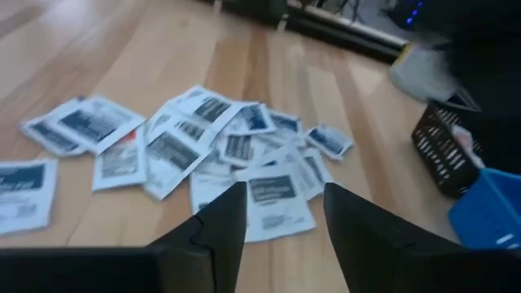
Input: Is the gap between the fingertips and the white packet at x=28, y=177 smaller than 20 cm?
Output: Yes
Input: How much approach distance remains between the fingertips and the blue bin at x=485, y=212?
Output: Approximately 9.0 cm
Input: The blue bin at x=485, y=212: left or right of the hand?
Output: Right
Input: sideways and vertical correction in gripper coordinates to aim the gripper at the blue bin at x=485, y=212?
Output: Right 17.6 cm, then down 7.2 cm
